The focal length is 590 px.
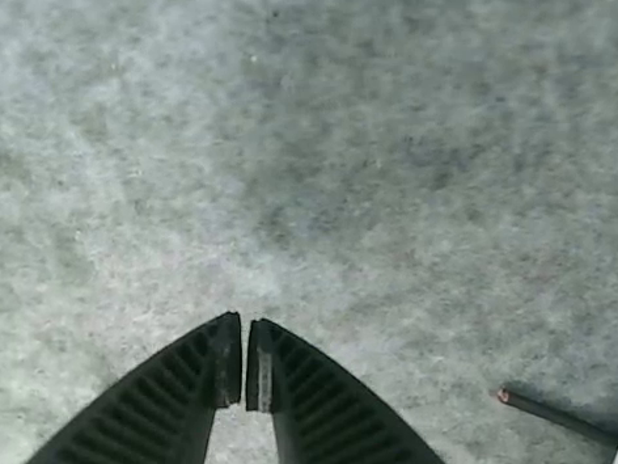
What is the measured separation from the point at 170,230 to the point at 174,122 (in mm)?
25

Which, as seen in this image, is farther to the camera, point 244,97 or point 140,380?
point 244,97

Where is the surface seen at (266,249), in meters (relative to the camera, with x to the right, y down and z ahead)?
(-0.010, 0.004, 0.138)

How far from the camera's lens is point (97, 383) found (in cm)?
15.2

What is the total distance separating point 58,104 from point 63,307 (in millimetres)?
50

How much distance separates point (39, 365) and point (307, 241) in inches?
3.02

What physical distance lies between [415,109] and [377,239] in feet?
0.099

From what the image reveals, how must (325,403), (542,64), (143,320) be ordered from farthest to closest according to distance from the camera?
(143,320)
(542,64)
(325,403)

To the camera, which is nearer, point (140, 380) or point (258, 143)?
point (140, 380)

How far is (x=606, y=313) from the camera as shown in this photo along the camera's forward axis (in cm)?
14.3

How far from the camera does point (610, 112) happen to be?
126 millimetres

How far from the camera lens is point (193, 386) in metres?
0.104

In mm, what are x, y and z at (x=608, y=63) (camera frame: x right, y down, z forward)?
(61, -34, 123)

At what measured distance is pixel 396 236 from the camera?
137 millimetres

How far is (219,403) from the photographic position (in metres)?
0.111

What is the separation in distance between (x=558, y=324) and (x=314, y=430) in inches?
3.04

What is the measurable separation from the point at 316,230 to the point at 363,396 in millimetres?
45

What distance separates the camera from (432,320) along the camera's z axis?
14.4 cm

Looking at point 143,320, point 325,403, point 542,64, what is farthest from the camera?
point 143,320

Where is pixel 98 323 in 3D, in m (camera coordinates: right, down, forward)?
(-0.052, 0.023, 0.146)

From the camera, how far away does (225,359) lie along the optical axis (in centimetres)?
11.2

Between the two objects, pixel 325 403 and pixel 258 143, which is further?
pixel 258 143

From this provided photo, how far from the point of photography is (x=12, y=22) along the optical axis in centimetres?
12.1
